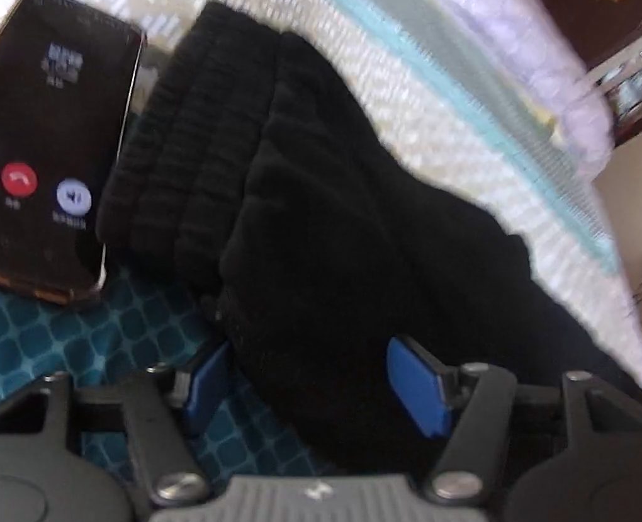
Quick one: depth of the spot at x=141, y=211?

Around 150 millimeters

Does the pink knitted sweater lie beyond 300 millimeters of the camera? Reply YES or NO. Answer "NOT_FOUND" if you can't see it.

NOT_FOUND

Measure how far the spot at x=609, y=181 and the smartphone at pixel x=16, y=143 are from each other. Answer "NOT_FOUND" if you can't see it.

Around 2458 millimeters

